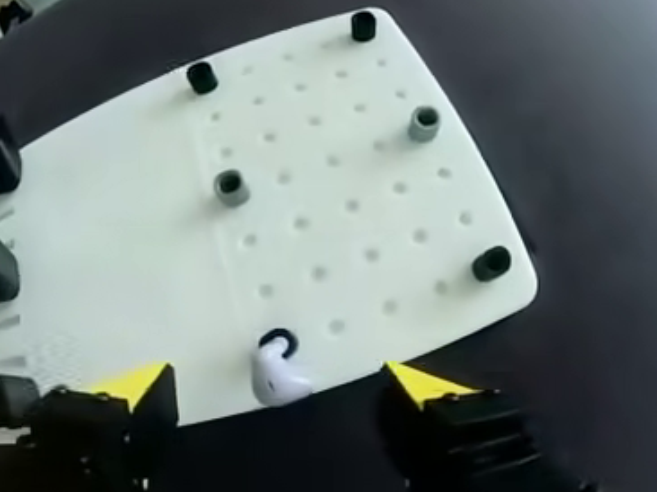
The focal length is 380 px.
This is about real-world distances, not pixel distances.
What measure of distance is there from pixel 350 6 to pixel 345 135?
0.307 ft

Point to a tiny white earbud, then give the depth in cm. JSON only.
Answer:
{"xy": [277, 374], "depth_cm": 9.8}

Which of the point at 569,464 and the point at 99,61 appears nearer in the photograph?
the point at 569,464

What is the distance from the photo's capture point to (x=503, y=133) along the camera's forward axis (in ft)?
0.516

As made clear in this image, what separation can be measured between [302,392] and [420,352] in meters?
0.049

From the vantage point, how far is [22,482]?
4.4 centimetres

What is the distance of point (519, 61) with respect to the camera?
0.556 ft

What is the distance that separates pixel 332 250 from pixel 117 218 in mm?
93

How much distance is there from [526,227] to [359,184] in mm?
74

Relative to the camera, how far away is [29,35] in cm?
20.3

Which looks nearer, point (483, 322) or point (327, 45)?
point (483, 322)

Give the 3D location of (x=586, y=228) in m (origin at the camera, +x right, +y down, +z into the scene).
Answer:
(0.118, -0.007, 0.144)

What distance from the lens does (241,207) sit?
0.145 metres

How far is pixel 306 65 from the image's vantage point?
0.163m

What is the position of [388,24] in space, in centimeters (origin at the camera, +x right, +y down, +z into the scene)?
(3.4, -11.3, 17.0)

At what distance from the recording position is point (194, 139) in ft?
0.505

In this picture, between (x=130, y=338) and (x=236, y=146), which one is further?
(x=236, y=146)

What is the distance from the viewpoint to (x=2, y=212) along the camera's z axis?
14.8 centimetres
